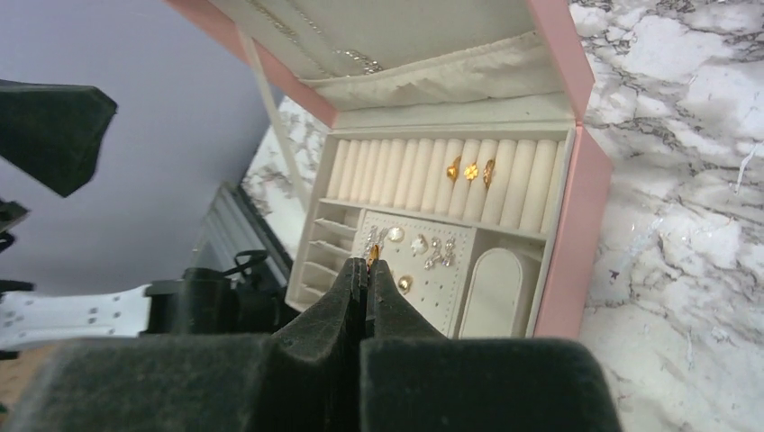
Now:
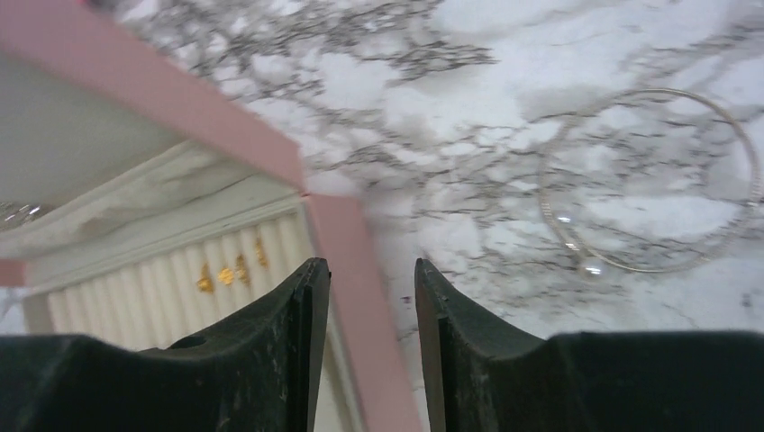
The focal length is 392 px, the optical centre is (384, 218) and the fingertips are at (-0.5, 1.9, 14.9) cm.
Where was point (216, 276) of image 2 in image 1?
[463, 169]
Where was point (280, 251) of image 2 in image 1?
[528, 169]
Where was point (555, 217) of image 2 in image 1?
out of view
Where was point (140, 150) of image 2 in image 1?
[476, 36]
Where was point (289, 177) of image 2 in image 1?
[577, 104]
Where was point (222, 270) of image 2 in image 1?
[471, 166]
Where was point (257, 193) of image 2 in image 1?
[537, 110]
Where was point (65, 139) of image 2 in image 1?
[438, 10]
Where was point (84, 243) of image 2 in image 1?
[383, 109]
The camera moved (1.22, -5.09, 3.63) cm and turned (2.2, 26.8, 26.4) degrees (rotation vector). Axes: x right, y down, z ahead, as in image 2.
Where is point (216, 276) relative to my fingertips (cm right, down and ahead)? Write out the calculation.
Match in image 1: (463, 169)
Lens distortion: small
With the camera's turn undone = (463, 169) rotated by (-2.2, -26.8, -26.4) degrees = (255, 195)
Parallax in y = 195 - 276 = -81 px
Pixels from centre = 195 - 218 = -23 px
Depth = (focal length * move down - pixels from centre * move ahead) / parallax = (392 * (-5.09) - (-23) * 3.63) / (-81) = (-1995.28 - (-83.49)) / (-81) = -1911.79 / (-81) = 23.6 cm
Right of the camera = (x - centre x) * depth / focal length = (216 - 384) * 23.6 / 392 = -10.1 cm
Down from the camera = (y - centre y) * depth / focal length = (276 - 218) * 23.6 / 392 = 3.5 cm
From the fingertips = (right, down, depth) - fingertips = (-10.1, 3.5, 23.6) - (-0.5, 1.9, 14.9) = (-9.6, 1.6, 8.7) cm
If I closed now, would that point be between the fingertips? no
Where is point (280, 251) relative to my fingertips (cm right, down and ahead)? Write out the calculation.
Match in image 1: (528, 169)
Lens distortion: small
With the camera's turn undone = (528, 169) rotated by (-2.2, -26.8, -26.4) degrees = (313, 171)
Parallax in y = 171 - 251 = -80 px
Pixels from centre = 171 - 218 = -47 px
Depth = (focal length * move down - pixels from centre * move ahead) / parallax = (392 * (-5.09) - (-47) * 3.63) / (-80) = (-1995.28 - (-170.61)) / (-80) = -1824.67 / (-80) = 22.8 cm
Right of the camera = (x - centre x) * depth / focal length = (280 - 384) * 22.8 / 392 = -6.0 cm
Down from the camera = (y - centre y) * depth / focal length = (251 - 218) * 22.8 / 392 = 1.9 cm
From the fingertips = (right, down, depth) - fingertips = (-6.0, 1.9, 22.8) - (-0.5, 1.9, 14.9) = (-5.5, 0.0, 7.9) cm
If I closed now, would that point be between the fingertips? no
